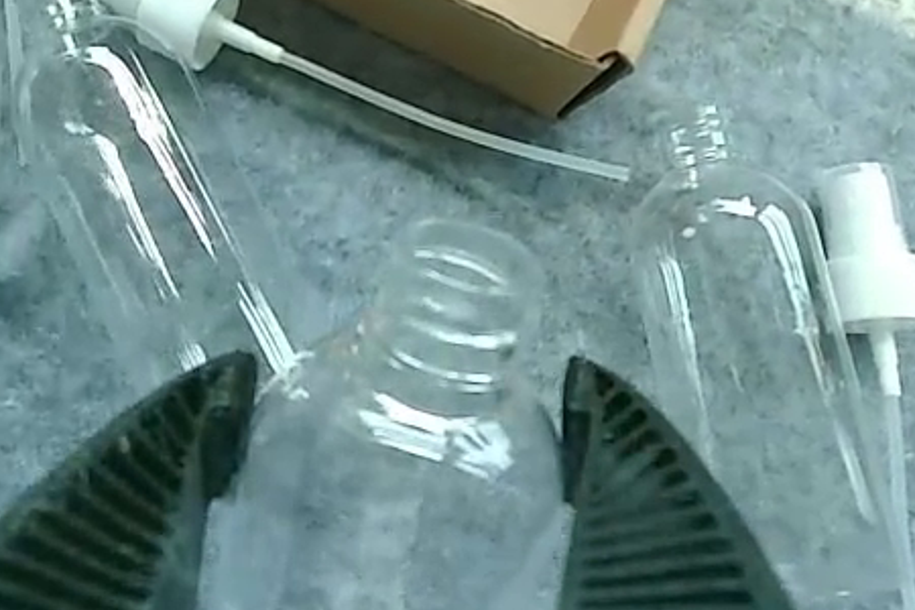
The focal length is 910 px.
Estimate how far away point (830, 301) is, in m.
0.241
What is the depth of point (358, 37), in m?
0.243
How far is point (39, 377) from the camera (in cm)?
21.3
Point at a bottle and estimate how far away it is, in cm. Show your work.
Location: (761, 387)
Edge pixels: (671, 135), (836, 594)
Apparent size = √((836 - 671)² + (594 - 135)²) = 488 px
True size ≈ 12.1 cm
Depth = focal length · true size / apparent size = 910 · 12.1 / 488 = 22.6 cm
